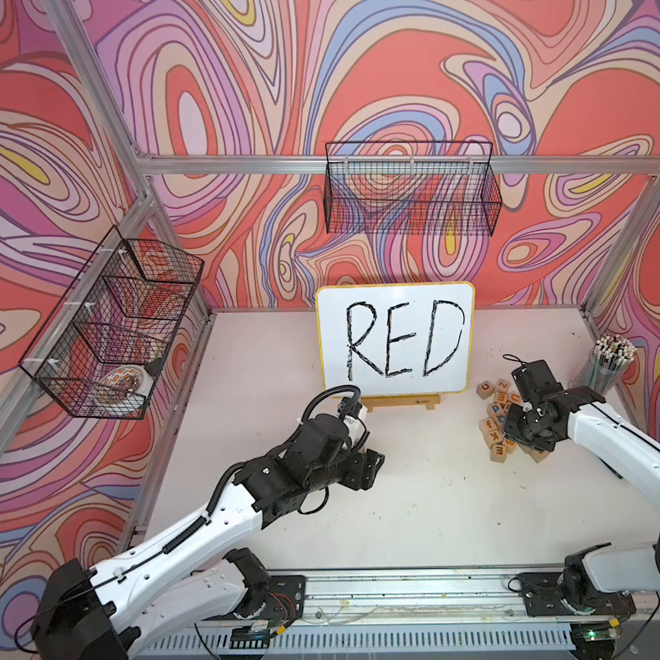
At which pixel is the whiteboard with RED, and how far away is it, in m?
(375, 340), 0.914 m
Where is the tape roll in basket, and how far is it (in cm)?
(137, 379), 73.7 cm
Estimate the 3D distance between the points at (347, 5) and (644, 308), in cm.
93.1
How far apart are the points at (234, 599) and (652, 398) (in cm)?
100.0
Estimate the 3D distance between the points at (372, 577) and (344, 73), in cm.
99.1
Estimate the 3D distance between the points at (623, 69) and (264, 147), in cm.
75.0
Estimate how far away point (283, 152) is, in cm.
91.2
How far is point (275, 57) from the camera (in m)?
0.777
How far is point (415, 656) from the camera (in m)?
0.700
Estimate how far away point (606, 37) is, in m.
0.756
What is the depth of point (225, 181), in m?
0.957
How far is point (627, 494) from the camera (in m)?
0.885
